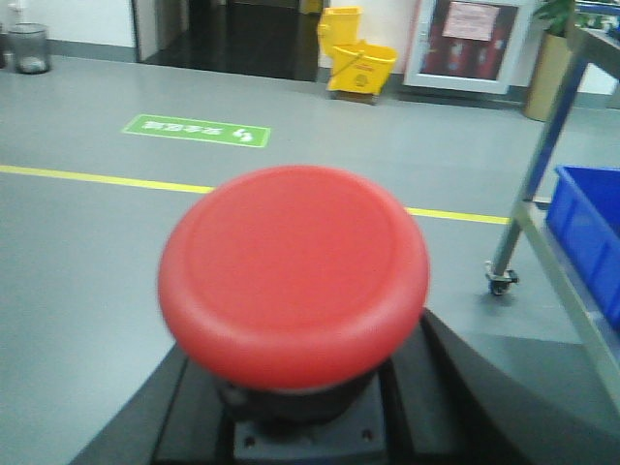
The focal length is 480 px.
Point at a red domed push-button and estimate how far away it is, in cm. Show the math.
Position in the image: (294, 271)
Endpoints: (159, 282), (429, 272)
Size in pixels = √((429 − 159)² + (282 − 272)²) = 270 px
Actual size ≈ 4.3 cm
Distance = focal length × actual size / size in pixels = 480 × 4.3 / 270 = 7.6 cm
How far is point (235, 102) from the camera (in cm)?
309.4
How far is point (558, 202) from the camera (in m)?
1.290
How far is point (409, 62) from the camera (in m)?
3.261
